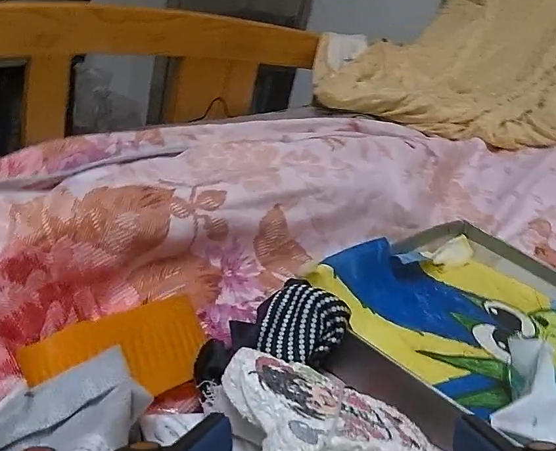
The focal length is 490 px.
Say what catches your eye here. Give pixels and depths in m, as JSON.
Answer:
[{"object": "framed cartoon drawing", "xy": [475, 309], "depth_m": 0.361}, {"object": "pink floral bedspread", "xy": [140, 217], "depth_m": 0.250}]

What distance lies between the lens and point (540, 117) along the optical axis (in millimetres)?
612

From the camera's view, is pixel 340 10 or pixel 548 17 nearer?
pixel 548 17

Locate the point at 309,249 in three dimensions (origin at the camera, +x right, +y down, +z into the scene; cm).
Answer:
(2.2, 1.7, 33.7)

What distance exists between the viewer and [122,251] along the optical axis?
9.57 inches

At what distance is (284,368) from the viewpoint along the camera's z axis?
0.589 feet

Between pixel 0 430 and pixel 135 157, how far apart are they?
221 mm

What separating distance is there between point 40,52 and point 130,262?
30.6cm

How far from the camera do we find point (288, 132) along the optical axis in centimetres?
47.3

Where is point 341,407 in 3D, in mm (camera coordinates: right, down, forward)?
(23, 68, 172)

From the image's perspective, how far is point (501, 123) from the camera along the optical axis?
632 millimetres

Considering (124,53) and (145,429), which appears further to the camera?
(124,53)

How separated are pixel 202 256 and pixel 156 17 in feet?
1.114

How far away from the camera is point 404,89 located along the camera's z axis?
709 mm

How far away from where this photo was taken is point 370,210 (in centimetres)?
37.8

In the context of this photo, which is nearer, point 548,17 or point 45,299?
point 45,299

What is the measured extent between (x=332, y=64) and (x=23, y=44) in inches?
16.63

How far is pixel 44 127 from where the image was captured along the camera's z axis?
46.0 cm
